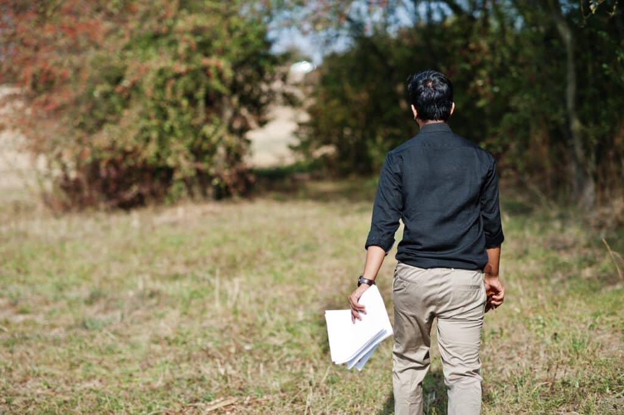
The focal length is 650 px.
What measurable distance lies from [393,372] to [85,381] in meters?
2.73

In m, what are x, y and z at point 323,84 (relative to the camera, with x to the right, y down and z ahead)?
(0.32, -3.30, 17.34)

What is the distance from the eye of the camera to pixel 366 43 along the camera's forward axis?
1491 centimetres

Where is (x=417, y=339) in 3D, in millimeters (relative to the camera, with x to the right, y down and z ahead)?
(499, 623, 3062)

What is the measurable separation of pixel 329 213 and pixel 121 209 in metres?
4.64

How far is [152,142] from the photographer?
486 inches

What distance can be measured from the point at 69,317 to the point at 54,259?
2.55 m

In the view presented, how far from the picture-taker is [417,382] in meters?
3.10

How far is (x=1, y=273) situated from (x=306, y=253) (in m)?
3.79

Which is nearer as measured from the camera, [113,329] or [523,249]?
[113,329]

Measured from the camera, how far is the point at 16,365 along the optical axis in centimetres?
511

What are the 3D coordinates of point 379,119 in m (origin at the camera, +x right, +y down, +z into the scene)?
(1.82, -2.36, 17.39)

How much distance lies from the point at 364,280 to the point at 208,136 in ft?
34.0

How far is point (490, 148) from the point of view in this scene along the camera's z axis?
10852mm

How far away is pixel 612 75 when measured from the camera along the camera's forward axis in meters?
7.11

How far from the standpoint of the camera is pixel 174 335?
18.4ft

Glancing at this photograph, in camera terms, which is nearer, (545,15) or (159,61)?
(545,15)

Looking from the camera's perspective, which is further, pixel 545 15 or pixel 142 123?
pixel 142 123

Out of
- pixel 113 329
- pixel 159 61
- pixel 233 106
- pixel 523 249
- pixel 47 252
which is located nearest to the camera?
pixel 113 329

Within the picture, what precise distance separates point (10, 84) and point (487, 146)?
900cm

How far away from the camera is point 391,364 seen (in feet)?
15.7

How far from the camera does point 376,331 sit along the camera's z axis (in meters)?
2.96

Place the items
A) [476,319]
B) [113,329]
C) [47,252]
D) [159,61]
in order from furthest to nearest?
1. [159,61]
2. [47,252]
3. [113,329]
4. [476,319]
